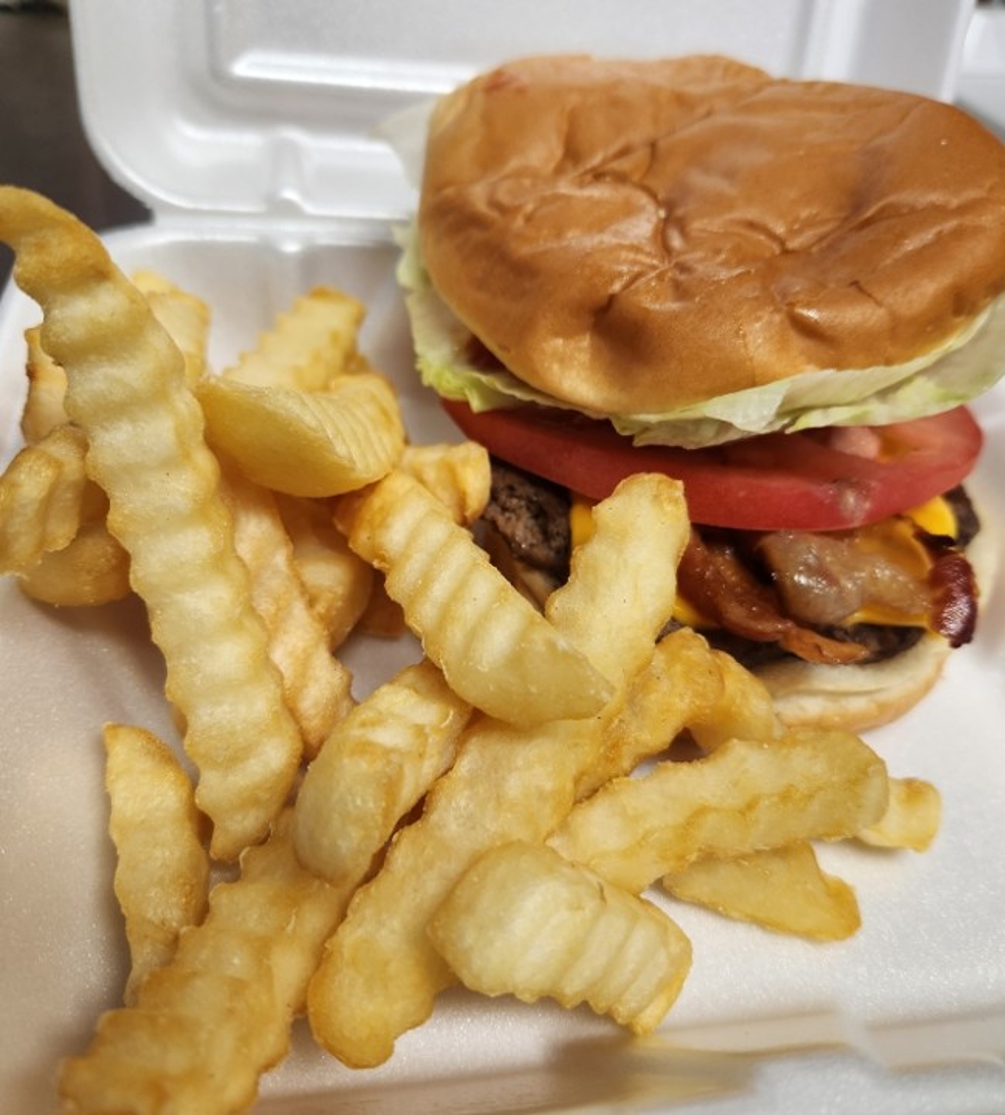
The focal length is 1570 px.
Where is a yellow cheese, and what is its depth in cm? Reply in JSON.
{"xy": [872, 614], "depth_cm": 24.8}
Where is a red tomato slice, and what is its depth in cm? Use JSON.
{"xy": [745, 465], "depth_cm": 24.9}
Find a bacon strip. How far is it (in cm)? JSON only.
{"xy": [750, 603], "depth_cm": 24.4}
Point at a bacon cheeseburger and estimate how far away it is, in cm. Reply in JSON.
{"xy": [727, 344], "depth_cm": 23.1}
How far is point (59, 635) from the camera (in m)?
0.244
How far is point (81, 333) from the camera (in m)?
0.192
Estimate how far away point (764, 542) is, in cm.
24.7
